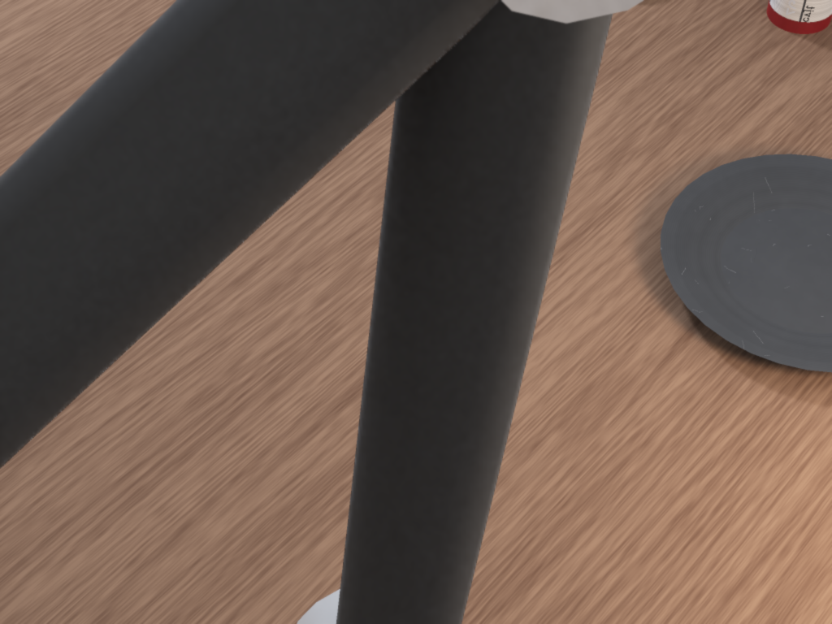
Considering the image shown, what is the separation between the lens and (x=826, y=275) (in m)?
1.124

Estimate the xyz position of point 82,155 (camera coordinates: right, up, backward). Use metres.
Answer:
(-0.089, 0.042, -0.352)

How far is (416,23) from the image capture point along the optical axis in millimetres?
342

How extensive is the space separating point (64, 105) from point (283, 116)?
3.279 feet

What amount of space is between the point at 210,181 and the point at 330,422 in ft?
2.266

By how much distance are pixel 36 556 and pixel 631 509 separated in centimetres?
43.5

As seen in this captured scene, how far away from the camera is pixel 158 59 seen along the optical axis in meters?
0.349

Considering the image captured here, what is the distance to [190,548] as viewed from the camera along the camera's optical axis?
957mm

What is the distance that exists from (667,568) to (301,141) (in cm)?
66.7

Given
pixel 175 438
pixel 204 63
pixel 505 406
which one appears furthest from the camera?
pixel 175 438

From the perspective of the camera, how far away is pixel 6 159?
1.234 metres

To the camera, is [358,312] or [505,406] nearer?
[505,406]

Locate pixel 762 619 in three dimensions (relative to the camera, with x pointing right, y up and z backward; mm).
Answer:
(241, -214, -916)

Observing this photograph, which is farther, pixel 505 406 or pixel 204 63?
pixel 505 406

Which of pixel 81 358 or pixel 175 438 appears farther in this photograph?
pixel 175 438

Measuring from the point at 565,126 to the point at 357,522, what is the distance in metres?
0.234

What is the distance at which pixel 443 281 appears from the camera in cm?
43.8

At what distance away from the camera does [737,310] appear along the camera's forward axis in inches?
43.01

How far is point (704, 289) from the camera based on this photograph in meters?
1.103

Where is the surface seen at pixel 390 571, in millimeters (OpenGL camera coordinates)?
(-11, -112, -568)

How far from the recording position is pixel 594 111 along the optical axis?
4.175ft

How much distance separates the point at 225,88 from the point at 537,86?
93 mm

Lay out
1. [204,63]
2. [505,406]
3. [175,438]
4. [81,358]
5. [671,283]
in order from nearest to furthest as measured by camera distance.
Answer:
1. [204,63]
2. [81,358]
3. [505,406]
4. [175,438]
5. [671,283]
